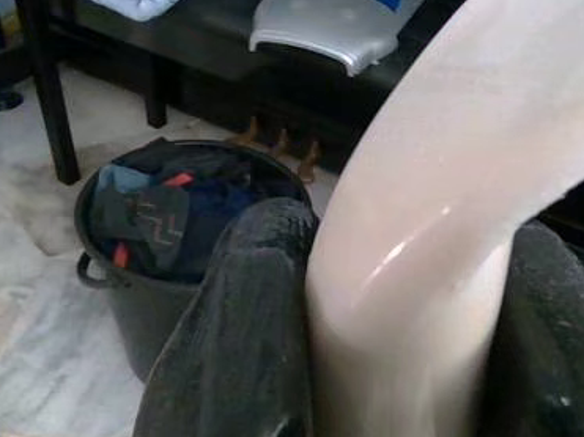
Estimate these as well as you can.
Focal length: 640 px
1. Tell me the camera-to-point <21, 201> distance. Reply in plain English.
Roughly 116.1 cm.
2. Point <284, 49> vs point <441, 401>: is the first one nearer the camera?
No.
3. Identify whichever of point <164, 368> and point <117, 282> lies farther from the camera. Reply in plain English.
Point <117, 282> is the farther one.
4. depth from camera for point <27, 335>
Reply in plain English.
Somewhere near 94.5 cm.
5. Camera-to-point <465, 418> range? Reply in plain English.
About 7.0 cm.
